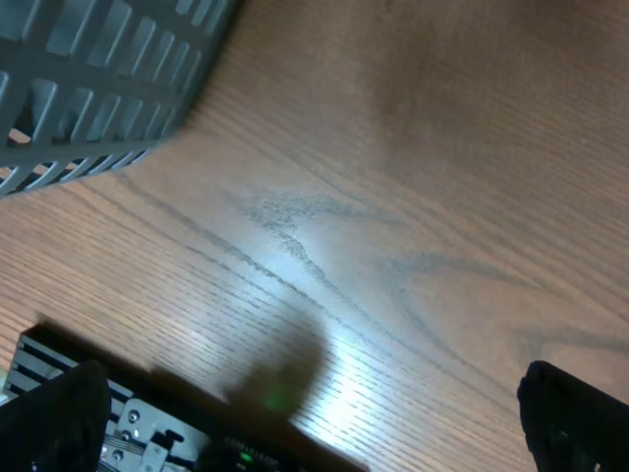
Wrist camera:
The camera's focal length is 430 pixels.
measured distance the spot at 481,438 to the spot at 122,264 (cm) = 31
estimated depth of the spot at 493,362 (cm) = 31
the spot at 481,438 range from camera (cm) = 32
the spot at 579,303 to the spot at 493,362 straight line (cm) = 7
